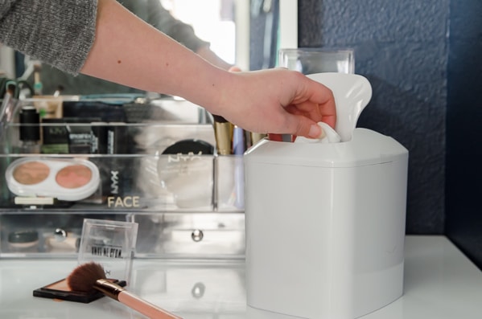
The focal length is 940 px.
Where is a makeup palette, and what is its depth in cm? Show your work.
Pixel: (53, 177)
Edges: (5, 176), (100, 179)
Span in the image = √((100 − 5)² + (179 − 176)²) = 95 px
Physical span ≈ 10.9 cm
Distance = focal length × physical span / span in the image = 940 × 10.9 / 95 = 107.9 cm
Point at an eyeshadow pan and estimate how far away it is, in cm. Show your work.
Pixel: (73, 176)
Edges: (55, 179), (91, 173)
Span in the image = √((91 − 55)² + (179 − 173)²) = 36 px
Physical span ≈ 4.1 cm
Distance = focal length × physical span / span in the image = 940 × 4.1 / 36 = 107.1 cm
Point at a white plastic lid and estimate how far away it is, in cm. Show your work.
Pixel: (330, 151)
Edges: (245, 156), (405, 149)
Span in the image = √((405 − 245)² + (156 − 149)²) = 160 px
Physical span ≈ 15.1 cm
Distance = focal length × physical span / span in the image = 940 × 15.1 / 160 = 88.7 cm
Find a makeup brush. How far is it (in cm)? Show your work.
Pixel: (223, 135)
Edges: (220, 116), (226, 154)
Span in the image = √((226 − 220)² + (154 − 116)²) = 38 px
Physical span ≈ 4.5 cm
Distance = focal length × physical span / span in the image = 940 × 4.5 / 38 = 111.3 cm
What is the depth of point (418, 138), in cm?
118.2
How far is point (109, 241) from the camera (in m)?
0.990
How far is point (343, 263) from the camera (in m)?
0.869
